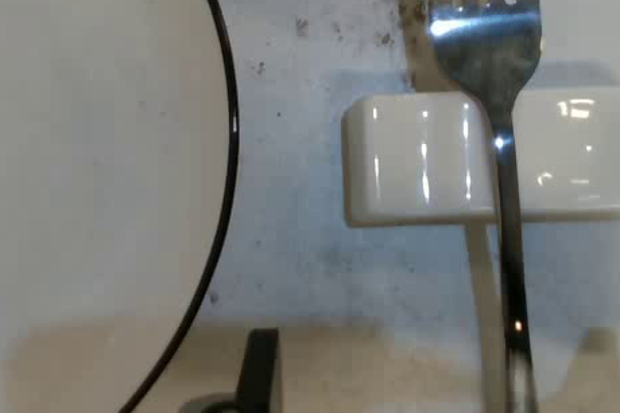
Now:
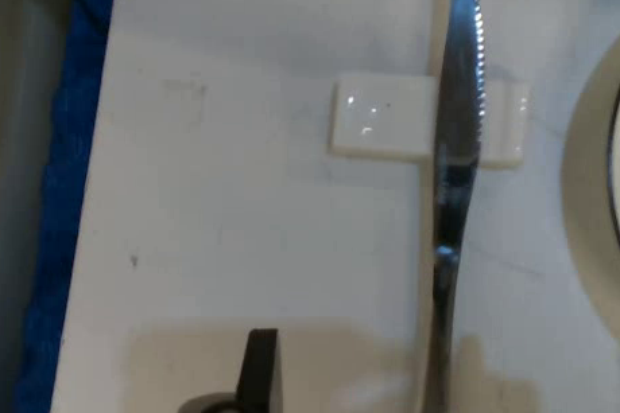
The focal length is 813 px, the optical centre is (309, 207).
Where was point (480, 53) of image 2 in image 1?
out of view
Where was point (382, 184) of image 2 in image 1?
out of view
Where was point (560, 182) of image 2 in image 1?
out of view
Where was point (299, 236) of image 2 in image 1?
out of view
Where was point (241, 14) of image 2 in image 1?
out of view
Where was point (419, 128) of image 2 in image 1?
out of view
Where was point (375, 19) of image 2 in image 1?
out of view
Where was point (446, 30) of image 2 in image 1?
out of view
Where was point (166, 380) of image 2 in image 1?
out of view
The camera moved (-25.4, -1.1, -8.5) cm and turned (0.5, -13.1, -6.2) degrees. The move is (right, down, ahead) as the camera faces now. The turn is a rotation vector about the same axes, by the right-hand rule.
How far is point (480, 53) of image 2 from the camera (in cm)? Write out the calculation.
In image 1: out of view, so can't triangulate
Depth ≈ 30.8 cm
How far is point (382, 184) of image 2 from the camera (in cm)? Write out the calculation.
In image 1: out of view, so can't triangulate
Depth ≈ 32.7 cm
